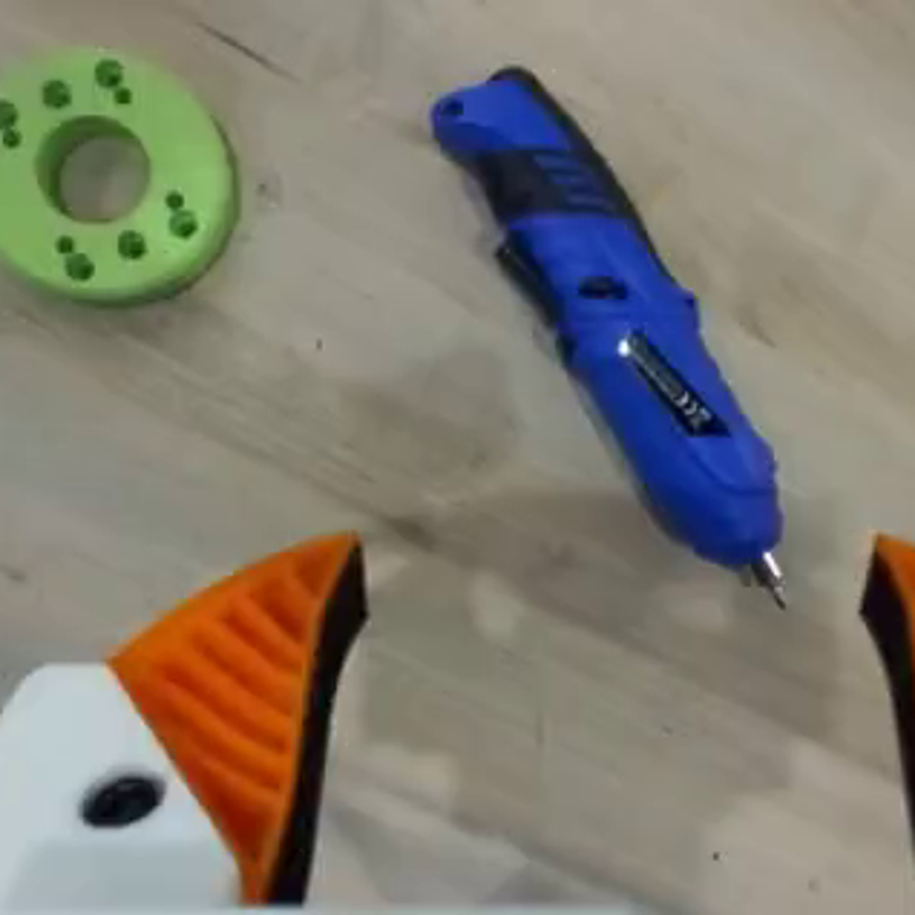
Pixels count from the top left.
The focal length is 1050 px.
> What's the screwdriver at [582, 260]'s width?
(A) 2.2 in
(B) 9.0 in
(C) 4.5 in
A
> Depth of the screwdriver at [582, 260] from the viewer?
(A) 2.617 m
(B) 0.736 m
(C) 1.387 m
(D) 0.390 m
D
